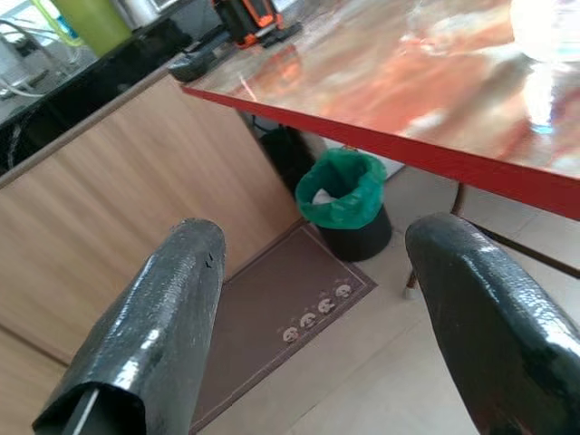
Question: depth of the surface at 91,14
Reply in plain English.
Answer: The z-distance from the camera to the surface at 91,14 is 94.2 centimeters.

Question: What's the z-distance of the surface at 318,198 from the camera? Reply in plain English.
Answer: The z-distance from the camera to the surface at 318,198 is 111.3 centimeters.

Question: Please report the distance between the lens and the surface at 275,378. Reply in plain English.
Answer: Looking through the camera, the surface at 275,378 is about 96.3 centimeters away.

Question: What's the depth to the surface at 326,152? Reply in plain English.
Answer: From the viewpoint of this photo, the surface at 326,152 is 113.3 centimeters away.

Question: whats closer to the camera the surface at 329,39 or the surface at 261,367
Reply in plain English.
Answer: For the surface at 329,39 versus the surface at 261,367, closer to the camera is the surface at 329,39.

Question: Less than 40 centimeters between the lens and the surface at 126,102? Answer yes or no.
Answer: No.

